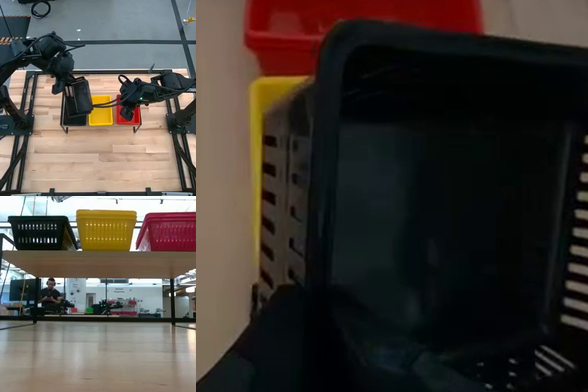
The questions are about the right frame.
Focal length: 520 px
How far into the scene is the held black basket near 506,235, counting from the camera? It's about 8.3 in away.
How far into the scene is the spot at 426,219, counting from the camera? It's about 7.6 in away.
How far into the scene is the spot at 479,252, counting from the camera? It's about 8.1 in away.
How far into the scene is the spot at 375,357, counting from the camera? It's about 2.9 in away.
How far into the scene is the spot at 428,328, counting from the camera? It's about 7.9 in away.
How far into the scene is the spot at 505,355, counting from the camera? It's about 8.4 in away.
